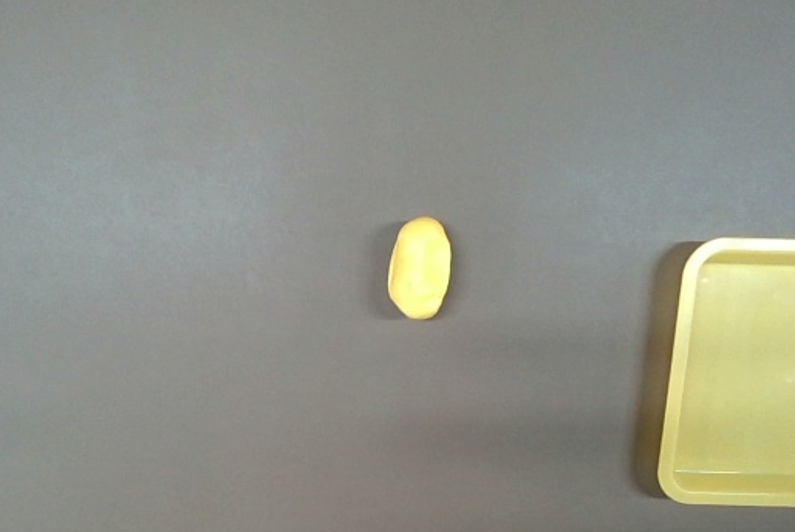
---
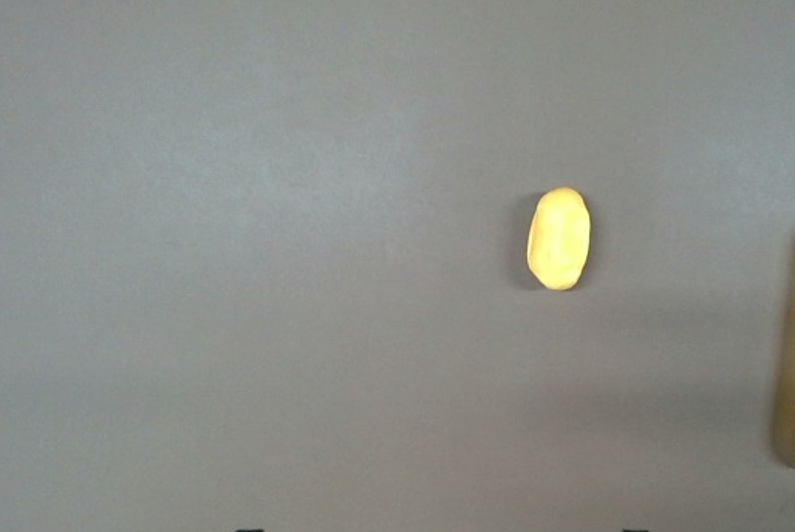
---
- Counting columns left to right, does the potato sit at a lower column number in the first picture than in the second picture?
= yes
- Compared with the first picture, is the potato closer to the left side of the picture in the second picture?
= no
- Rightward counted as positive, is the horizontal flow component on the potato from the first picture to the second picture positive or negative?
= positive
